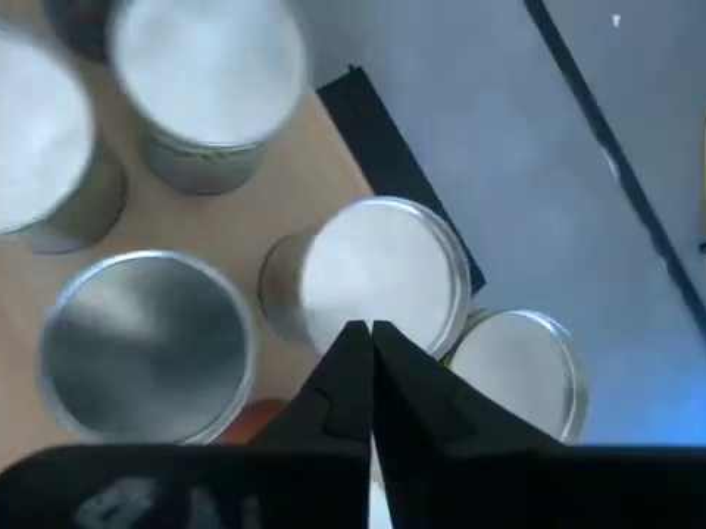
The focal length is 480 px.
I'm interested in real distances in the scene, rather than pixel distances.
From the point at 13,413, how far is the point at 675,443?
2036mm

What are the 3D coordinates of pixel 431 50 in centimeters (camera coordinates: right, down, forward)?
(22.8, -62.7, 141.9)

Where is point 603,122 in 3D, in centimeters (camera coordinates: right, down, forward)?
(82.8, -47.2, 165.0)

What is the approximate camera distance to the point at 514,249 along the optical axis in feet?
4.97

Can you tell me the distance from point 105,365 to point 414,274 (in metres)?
0.11

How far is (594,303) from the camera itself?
1.63 metres

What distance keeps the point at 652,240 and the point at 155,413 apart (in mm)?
1918

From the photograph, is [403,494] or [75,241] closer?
[403,494]

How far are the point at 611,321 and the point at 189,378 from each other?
69.21 inches

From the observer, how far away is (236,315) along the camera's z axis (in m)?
0.16

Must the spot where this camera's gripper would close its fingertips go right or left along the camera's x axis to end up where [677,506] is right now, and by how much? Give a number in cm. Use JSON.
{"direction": "right", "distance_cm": 2.2}

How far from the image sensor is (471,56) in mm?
1467

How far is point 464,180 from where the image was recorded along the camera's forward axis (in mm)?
1453

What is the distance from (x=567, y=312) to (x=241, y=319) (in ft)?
5.26

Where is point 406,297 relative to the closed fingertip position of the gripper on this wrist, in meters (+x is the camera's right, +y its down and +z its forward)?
(0.018, -0.006, 0.071)

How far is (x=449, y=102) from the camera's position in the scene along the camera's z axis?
4.716ft

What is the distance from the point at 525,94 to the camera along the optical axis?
5.042 ft

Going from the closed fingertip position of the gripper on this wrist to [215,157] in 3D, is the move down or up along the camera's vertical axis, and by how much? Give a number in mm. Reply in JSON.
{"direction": "up", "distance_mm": 58}

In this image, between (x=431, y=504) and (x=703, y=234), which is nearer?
(x=431, y=504)

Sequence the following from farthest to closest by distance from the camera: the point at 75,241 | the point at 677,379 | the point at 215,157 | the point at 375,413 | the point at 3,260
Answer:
the point at 677,379 > the point at 3,260 > the point at 75,241 > the point at 215,157 > the point at 375,413

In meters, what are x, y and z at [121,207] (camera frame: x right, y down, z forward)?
(-0.117, -0.029, 0.233)

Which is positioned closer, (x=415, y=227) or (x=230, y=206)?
(x=415, y=227)

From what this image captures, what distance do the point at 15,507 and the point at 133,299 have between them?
0.409 ft

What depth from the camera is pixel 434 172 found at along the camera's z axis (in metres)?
1.42

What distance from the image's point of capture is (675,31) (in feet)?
5.80

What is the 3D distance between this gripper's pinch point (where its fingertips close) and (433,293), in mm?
80

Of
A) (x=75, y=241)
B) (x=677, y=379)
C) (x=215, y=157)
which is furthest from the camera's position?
(x=677, y=379)
